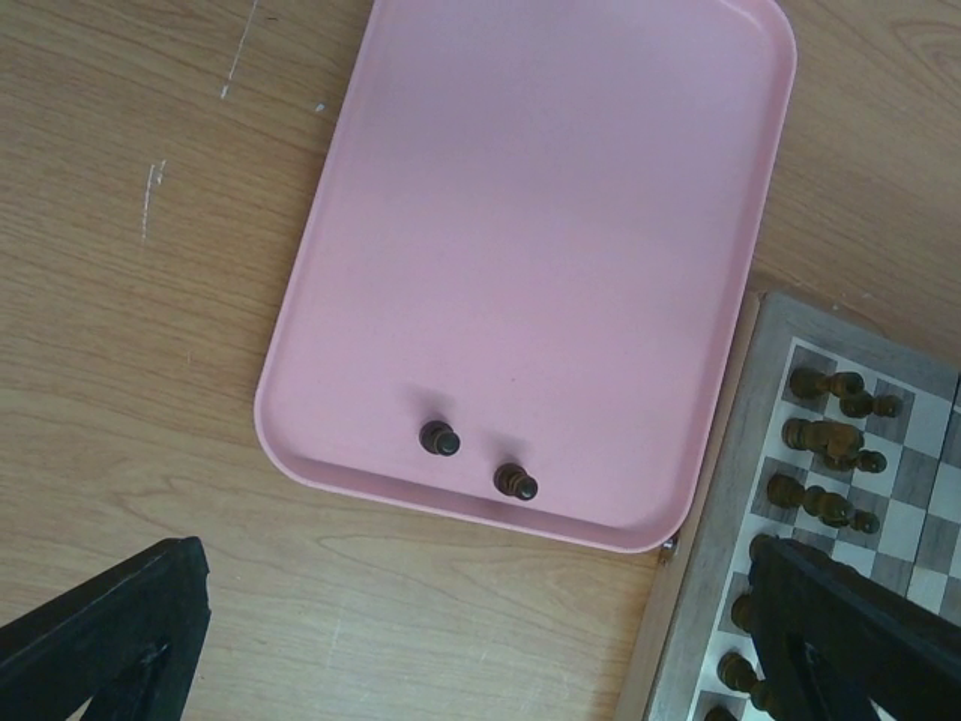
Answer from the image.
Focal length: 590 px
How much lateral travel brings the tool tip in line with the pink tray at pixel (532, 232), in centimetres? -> Roughly 2.6 cm right.
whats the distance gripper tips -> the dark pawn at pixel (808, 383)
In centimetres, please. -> Estimated at 26.9 cm.
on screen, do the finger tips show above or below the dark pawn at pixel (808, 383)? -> In the 2D image, the finger tips are below the dark pawn at pixel (808, 383).
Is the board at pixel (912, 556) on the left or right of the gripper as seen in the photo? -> The answer is right.
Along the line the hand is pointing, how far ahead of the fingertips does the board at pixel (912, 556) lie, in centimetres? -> Looks like 18.3 cm.
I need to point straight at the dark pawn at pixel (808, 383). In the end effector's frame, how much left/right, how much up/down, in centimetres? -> The gripper should go 17.0 cm right and 6.5 cm down.
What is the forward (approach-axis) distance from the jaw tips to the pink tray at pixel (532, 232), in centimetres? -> Still 21.8 cm.
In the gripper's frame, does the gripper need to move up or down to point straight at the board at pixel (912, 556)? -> For pointing at the board at pixel (912, 556), the required vertical shift in the tool frame is down.
